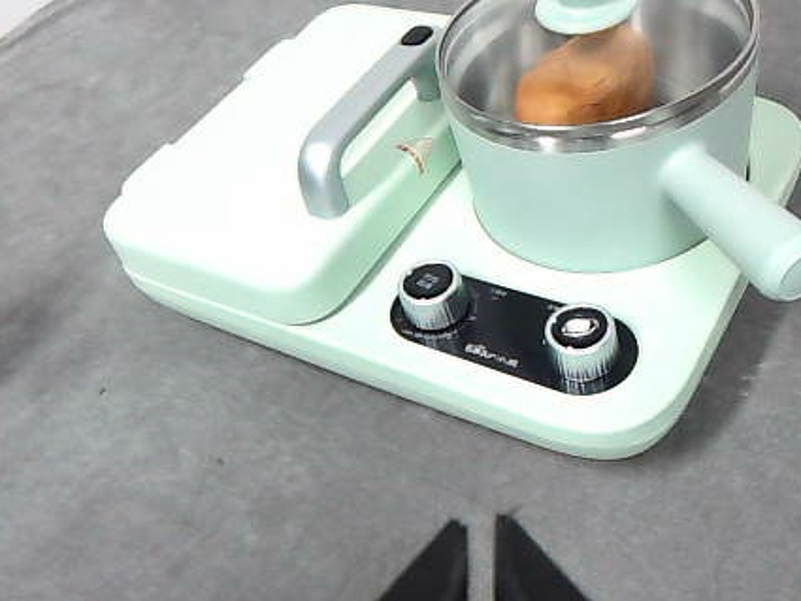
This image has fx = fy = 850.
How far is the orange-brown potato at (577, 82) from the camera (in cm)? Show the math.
Physical span: about 6.9 cm
Opposite edges: (515, 100), (653, 62)
Span in the image = sqrt((653 - 515)^2 + (100 - 62)^2) = 143 px
Distance = focal length * physical span / span in the image = 850 * 6.9 / 143 = 41.0 cm
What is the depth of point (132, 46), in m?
0.829
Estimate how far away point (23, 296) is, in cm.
61.1
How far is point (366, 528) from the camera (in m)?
0.434
